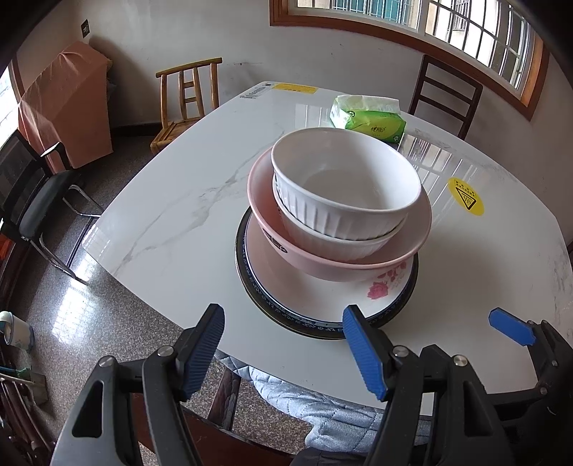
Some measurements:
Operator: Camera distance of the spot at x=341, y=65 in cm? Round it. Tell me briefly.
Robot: Depth: 80 cm.
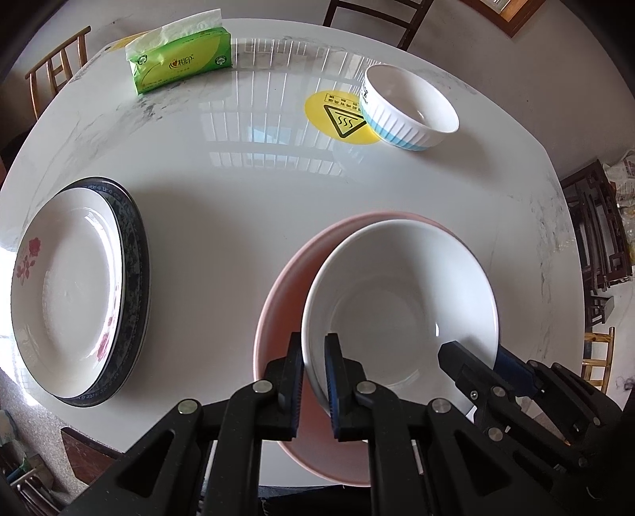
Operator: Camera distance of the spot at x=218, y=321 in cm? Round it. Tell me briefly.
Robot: Depth: 17 cm.
